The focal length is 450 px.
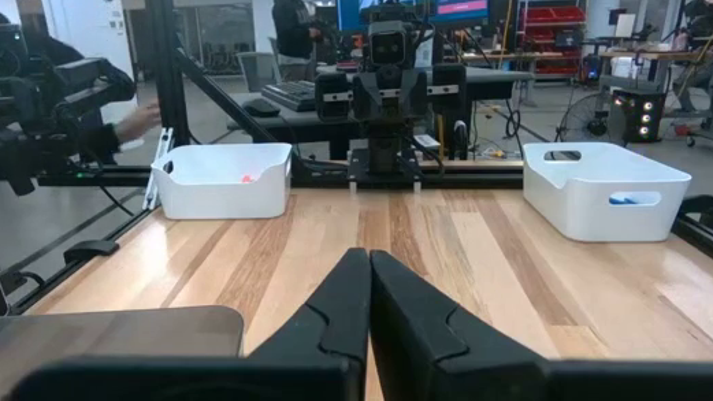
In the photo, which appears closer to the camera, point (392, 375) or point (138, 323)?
point (392, 375)

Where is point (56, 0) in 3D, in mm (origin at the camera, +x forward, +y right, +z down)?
(3236, -2307, -1538)

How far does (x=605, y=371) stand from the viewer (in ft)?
0.12

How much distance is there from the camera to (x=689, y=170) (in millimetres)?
3588

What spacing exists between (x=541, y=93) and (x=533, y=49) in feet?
1.52

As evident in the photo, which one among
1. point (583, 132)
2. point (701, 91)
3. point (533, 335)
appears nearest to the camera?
point (533, 335)

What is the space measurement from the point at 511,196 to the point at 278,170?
1.215 feet

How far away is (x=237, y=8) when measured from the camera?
14.274 feet

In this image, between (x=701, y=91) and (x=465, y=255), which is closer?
(x=465, y=255)

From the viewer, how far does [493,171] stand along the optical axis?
808 millimetres

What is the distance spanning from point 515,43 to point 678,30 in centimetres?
141.8

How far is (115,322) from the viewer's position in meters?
0.28

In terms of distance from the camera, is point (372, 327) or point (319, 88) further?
point (319, 88)

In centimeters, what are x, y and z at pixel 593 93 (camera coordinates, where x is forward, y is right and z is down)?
(428.5, 219.7, -99.8)

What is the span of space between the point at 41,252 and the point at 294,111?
1876mm

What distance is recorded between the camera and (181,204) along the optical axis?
0.62 m

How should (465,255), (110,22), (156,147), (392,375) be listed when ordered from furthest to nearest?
(110,22)
(156,147)
(465,255)
(392,375)

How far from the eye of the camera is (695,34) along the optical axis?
422.3cm

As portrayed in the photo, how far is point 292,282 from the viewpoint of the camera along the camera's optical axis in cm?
47.8

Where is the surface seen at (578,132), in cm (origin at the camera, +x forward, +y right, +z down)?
(404.9, 194.2, -60.5)

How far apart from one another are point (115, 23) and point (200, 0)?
112.2 centimetres

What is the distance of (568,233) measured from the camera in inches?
22.69

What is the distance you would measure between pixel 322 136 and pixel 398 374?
1003mm
